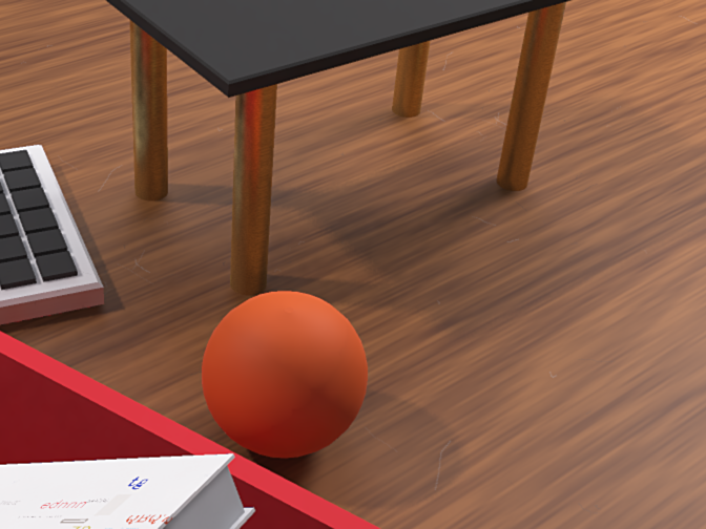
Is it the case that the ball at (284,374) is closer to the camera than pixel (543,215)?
Yep
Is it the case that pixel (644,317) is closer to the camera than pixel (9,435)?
Nope
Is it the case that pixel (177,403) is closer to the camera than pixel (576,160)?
Yep
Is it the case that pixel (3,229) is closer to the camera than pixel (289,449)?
Nope
